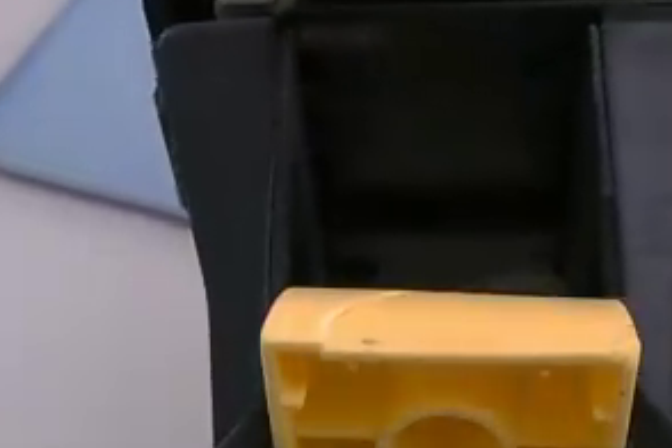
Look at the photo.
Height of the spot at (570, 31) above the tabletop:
12.0 in
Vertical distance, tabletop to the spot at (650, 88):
12.1 in
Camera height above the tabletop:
14.3 in
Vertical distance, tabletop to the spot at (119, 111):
0.0 in
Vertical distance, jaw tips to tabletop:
11.2 in
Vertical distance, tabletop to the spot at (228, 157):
11.2 in
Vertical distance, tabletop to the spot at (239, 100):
11.4 in
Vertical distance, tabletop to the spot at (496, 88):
11.5 in
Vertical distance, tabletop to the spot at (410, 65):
11.5 in
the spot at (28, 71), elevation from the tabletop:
0.0 in
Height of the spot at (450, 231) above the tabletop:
10.3 in
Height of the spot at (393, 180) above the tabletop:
10.6 in
